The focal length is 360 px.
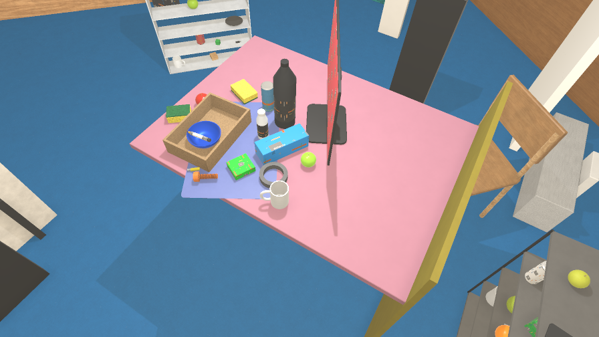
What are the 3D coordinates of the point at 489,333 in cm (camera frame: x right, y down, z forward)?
(82.3, 71.6, 156.3)

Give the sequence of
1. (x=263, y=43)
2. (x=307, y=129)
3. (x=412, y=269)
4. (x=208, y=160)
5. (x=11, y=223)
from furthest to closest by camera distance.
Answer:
1. (x=11, y=223)
2. (x=263, y=43)
3. (x=307, y=129)
4. (x=208, y=160)
5. (x=412, y=269)

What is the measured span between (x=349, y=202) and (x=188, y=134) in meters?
0.685

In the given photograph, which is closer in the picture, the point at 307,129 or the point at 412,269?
the point at 412,269

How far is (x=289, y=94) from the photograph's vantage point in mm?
1358

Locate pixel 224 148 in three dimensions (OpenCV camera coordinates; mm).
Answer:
(-292, -77, 1409)

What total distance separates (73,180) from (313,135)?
1.867 m

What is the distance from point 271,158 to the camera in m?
1.387

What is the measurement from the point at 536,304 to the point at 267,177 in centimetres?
119.0

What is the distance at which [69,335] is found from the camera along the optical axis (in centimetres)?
188.1

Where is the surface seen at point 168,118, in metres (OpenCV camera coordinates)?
(-0.543, -0.206, 1.487)

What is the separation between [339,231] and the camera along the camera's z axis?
1.247 metres

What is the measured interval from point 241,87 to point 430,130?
84.5 centimetres

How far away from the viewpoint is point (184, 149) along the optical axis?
4.389 ft

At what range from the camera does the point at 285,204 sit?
1278 millimetres

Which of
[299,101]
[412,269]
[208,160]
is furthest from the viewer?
[299,101]

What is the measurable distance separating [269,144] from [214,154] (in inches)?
8.12

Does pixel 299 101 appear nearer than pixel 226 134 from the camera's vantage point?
No

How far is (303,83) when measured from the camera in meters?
1.679

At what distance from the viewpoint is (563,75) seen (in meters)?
2.231

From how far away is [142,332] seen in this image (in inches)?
74.84

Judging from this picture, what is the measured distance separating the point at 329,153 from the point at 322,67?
676 mm

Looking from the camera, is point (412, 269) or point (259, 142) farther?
point (259, 142)
